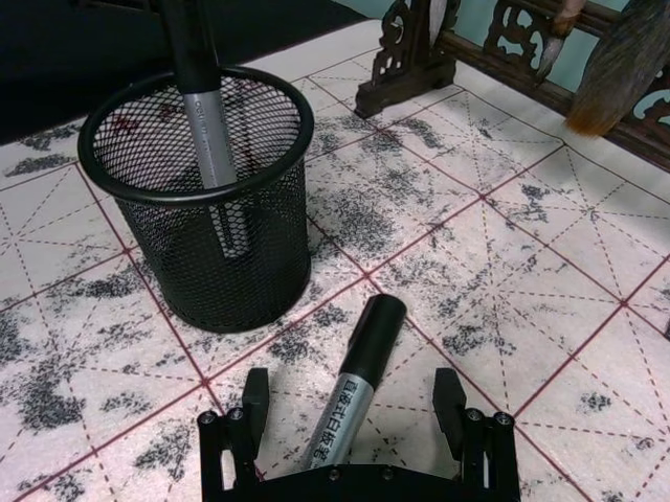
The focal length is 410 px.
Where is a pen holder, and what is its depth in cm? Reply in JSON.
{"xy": [138, 156], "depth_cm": 19.6}
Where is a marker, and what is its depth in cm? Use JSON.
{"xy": [382, 318], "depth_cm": 20.2}
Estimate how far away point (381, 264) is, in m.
0.242
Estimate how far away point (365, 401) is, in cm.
18.1
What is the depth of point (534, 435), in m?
0.184
